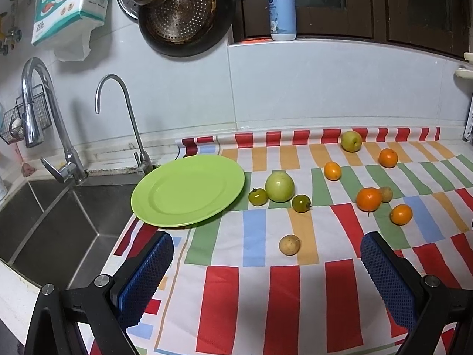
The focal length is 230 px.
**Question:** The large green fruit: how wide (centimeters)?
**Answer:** 4.9 centimetres.

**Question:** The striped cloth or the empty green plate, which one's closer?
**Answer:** The striped cloth.

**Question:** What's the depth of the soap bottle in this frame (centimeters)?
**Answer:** 40.9 centimetres.

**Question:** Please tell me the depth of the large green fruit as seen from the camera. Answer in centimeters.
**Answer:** 35.7 centimetres.

